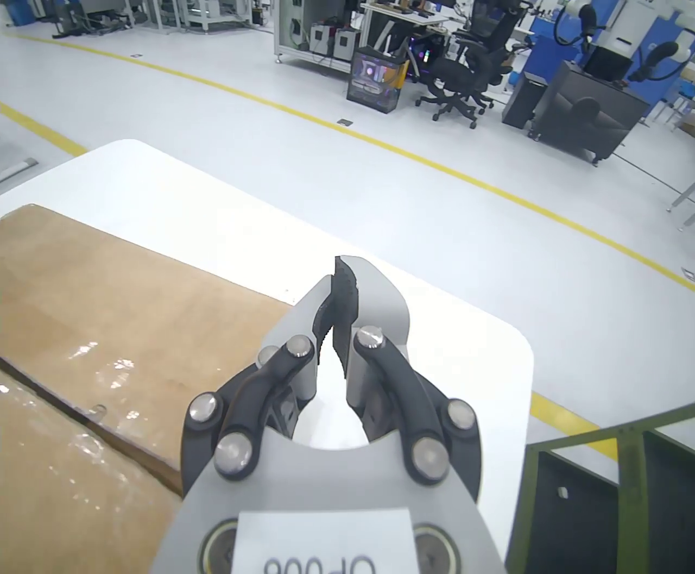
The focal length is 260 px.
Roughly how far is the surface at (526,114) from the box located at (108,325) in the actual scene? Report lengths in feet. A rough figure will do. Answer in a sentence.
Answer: The Euclidean distance from the surface at (526,114) to the box located at (108,325) measures 13 ft.
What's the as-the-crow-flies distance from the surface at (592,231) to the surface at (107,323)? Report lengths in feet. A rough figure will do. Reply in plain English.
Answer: Straight-line distance, the surface at (592,231) to the surface at (107,323): 9 ft.
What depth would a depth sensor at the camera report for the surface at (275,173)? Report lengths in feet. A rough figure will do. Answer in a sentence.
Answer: The distance from the camera to the surface at (275,173) comes out to 5 ft.
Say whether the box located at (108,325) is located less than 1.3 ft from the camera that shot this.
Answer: Yes.
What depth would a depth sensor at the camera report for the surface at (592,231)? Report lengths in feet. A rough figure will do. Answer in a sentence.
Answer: The photo places the surface at (592,231) at a depth of 6 ft.
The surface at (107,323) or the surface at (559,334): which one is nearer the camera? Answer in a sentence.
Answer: Weighing the surface at (107,323) against the surface at (559,334) for camera distance, the nearer is the surface at (107,323).
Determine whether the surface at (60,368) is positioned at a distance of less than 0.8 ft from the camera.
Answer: Yes.
